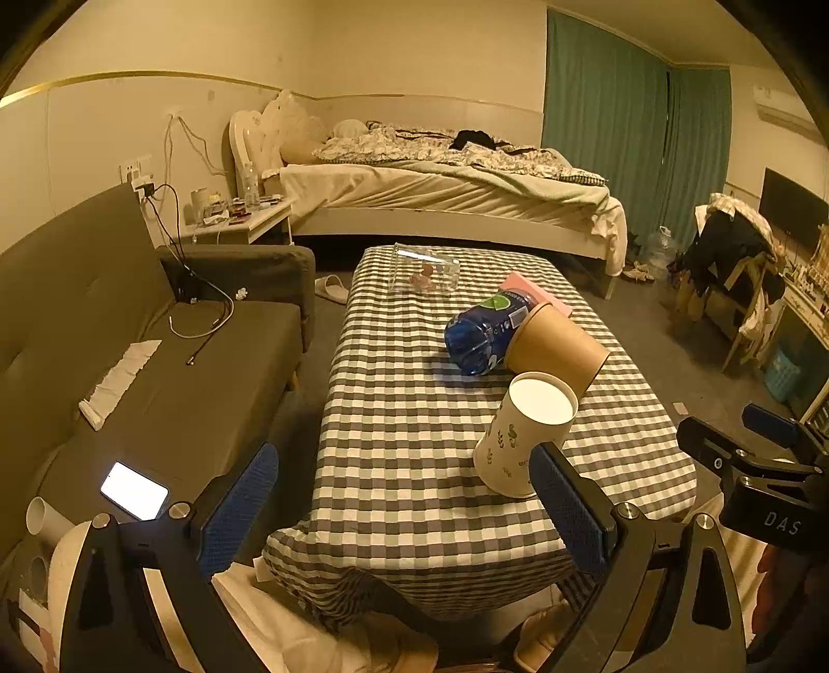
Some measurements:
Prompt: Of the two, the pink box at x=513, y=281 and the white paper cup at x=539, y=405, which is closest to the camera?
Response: That would be the white paper cup.

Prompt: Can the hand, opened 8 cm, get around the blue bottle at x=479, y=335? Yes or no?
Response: Yes

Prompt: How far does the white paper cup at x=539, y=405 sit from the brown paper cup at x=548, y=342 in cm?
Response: Close to 10.4 cm.

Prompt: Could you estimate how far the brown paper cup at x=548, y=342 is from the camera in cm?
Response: 28.2 cm or so.

